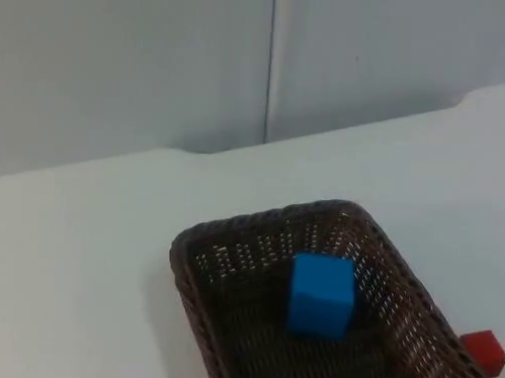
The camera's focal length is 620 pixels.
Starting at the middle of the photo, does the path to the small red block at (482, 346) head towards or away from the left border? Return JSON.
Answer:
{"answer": "away from"}
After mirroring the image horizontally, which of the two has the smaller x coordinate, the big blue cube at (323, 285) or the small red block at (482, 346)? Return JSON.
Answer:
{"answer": "the small red block"}
